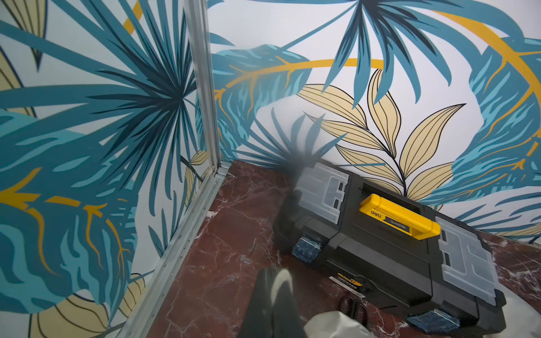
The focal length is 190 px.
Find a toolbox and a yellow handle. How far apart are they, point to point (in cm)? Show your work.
Toolbox: at (408, 257), depth ≈ 34.4 cm
Yellow handle: at (397, 216), depth ≈ 34.3 cm
Gap across the image ≈ 7.3 cm
Depth gap = 34.4 − 34.3 = 0.1 cm
Distance = √(gap across the image² + depth gap²) = √(7.3² + 0.1²) = 7.3 cm
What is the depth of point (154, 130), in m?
0.358
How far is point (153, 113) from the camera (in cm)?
34.4
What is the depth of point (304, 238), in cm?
38.0
